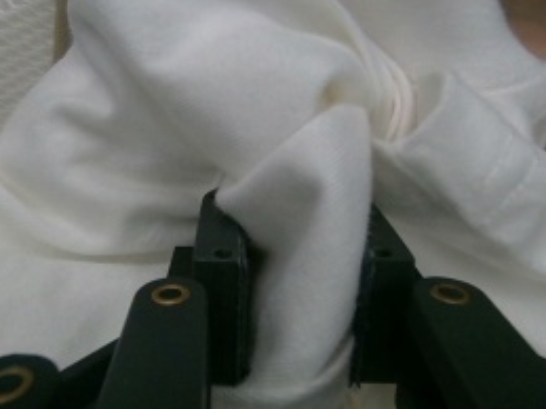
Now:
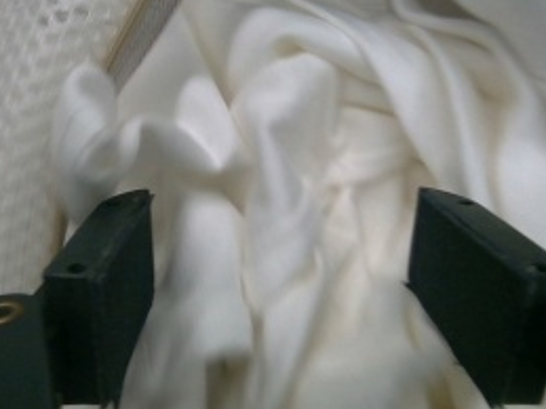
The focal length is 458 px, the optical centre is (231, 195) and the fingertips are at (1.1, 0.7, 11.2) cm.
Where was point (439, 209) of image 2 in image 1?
[259, 247]
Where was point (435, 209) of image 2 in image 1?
[256, 248]
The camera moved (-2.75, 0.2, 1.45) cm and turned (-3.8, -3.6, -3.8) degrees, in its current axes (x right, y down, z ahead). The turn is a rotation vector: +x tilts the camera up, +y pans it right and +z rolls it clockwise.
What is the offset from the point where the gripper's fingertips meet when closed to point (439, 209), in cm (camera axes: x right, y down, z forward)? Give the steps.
Match in image 1: (259, 247)
Lens distortion: small
Corrected for the turn = (259, 247) rotated by (3.8, 3.6, 3.8) degrees = (285, 219)
Shift in x = 285 - 439 = -154 px
Pixels from centre = 285 - 231 = 54 px
Depth = (focal length · move right - pixels from centre · move ahead) / shift = (458 · (-2.75) - 54 · 1.45) / (-154) = (-1259.5 - 78.3) / (-154) = -1337.8 / (-154) = 8.7 cm
Right of the camera = (x - centre x) · depth / focal length = (439 - 231) · 8.7 / 458 = 4.0 cm
Down from the camera = (y - centre y) · depth / focal length = (209 - 195) · 8.7 / 458 = 0.3 cm
Offset = (right, down, depth) - fingertips = (4.0, 0.3, 8.7) - (1.1, 0.7, 11.2) = (2.9, -0.4, -2.5) cm
Is that point where the fingertips would close? maybe
